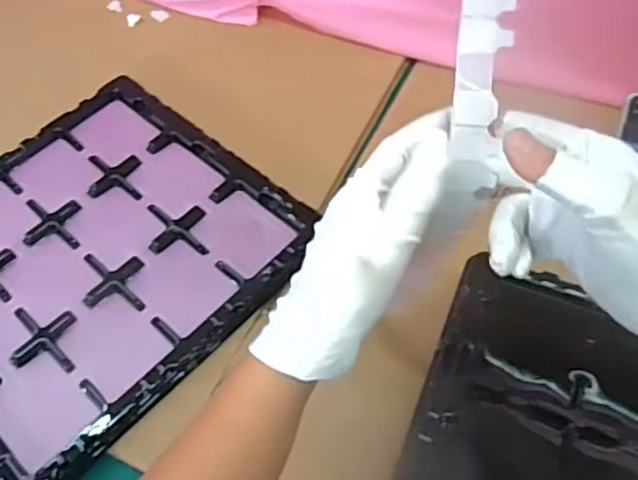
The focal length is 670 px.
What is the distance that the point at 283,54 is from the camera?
84.1cm

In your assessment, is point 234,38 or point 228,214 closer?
point 228,214

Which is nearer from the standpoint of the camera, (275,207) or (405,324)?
(405,324)

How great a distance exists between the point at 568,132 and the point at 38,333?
0.489m

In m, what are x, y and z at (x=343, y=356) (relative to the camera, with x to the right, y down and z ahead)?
(0.012, 0.061, 0.358)

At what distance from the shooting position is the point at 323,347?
35.7 centimetres

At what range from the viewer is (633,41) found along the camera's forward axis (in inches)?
28.67

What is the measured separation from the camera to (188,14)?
89.1 cm

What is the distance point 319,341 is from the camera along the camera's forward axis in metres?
0.359

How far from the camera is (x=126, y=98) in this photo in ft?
2.552

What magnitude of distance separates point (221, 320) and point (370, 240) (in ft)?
1.002

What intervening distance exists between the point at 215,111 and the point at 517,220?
1.614 ft

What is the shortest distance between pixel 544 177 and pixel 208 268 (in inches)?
15.54

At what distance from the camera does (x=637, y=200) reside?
1.043ft

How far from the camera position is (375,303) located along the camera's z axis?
0.347 m

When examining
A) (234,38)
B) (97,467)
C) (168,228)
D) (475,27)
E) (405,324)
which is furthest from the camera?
(234,38)

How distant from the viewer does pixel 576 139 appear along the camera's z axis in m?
0.357

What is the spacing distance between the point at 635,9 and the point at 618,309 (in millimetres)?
481

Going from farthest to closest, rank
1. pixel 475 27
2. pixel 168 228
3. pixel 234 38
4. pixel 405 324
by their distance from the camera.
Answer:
pixel 234 38
pixel 168 228
pixel 405 324
pixel 475 27

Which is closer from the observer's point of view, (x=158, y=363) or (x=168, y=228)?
(x=158, y=363)

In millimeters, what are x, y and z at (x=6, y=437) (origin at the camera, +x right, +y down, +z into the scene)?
(-270, 170, 567)

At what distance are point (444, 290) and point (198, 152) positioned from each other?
31.3cm

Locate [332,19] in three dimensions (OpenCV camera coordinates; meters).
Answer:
(0.016, -0.277, 0.833)
